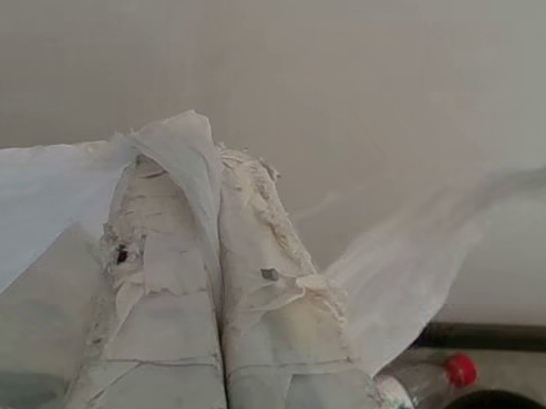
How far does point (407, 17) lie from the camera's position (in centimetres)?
42.9

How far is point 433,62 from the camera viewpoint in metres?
0.463

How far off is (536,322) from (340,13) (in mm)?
539

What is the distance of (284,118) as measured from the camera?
1.620 ft

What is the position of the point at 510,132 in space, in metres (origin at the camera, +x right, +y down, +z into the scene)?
(0.158, -0.050, 0.532)

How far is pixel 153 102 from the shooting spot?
46.7 centimetres

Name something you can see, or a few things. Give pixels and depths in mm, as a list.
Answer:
- black tub [484, 405]: 748 mm

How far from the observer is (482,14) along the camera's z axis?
0.434 meters

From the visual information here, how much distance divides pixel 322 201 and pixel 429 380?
29.5cm

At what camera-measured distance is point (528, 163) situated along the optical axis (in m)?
0.565

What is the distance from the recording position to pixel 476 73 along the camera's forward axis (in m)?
0.477

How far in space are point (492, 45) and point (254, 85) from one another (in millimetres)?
142

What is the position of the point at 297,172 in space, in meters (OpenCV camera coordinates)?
(0.015, -0.024, 0.551)

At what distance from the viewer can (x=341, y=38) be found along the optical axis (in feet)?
1.432

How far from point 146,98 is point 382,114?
15.8 cm
